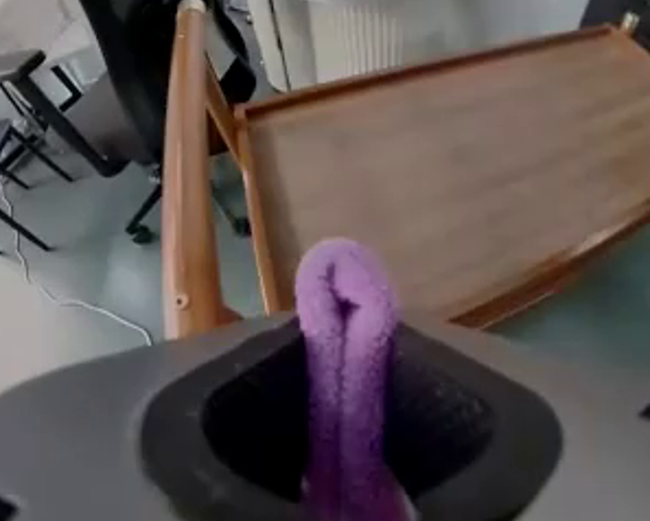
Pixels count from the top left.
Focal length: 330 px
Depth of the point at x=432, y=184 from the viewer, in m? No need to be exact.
0.31 m.

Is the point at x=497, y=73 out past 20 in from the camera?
No.

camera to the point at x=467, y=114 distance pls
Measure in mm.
334 mm.

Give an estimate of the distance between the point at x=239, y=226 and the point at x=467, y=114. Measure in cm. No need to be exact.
91 cm.

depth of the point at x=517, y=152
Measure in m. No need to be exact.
0.31 m.

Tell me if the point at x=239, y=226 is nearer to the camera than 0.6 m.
No.

